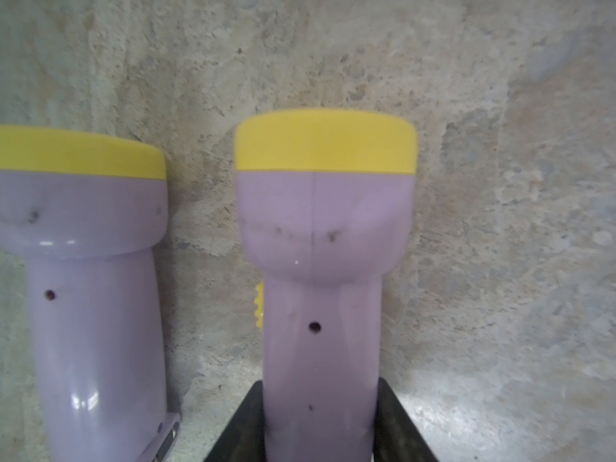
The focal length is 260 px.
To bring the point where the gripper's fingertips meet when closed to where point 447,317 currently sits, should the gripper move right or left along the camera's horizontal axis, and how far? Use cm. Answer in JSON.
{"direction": "right", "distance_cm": 4.6}

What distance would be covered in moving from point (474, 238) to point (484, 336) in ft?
0.11

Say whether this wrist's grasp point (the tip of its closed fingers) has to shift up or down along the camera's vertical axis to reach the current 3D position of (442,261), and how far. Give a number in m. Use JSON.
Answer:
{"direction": "up", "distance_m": 0.044}

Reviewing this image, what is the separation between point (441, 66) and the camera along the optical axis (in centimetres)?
8.4

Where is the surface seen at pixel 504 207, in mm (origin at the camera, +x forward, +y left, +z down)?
(84, -66, -7)

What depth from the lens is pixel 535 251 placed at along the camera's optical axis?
3.25 inches

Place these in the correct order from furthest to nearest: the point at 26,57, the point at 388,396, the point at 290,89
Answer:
the point at 26,57, the point at 290,89, the point at 388,396

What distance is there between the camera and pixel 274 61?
95mm

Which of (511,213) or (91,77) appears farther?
(91,77)

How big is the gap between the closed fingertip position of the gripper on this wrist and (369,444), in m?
0.03

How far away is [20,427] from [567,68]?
275 mm

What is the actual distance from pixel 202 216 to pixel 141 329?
44 mm

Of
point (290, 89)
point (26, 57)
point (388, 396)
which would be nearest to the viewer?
point (388, 396)

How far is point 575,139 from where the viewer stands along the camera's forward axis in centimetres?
7.8

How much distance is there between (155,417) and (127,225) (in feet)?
0.24

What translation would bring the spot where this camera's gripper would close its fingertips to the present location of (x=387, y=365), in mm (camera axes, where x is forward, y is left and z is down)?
(3, -25, -6)

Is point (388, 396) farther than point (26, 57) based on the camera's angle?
No

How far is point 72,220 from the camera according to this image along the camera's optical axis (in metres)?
0.08

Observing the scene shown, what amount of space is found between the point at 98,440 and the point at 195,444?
0.135 ft

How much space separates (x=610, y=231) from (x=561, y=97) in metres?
0.04

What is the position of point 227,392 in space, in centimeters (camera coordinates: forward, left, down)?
(11.0, 3.4, 6.5)

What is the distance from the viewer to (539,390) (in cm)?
8.5

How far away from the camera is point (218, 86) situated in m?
0.10

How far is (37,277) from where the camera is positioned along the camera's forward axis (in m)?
0.08

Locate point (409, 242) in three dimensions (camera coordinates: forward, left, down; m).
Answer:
(0.091, -0.036, 0.004)

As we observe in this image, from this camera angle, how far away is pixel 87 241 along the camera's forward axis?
0.259ft

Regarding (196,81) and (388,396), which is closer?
(388,396)
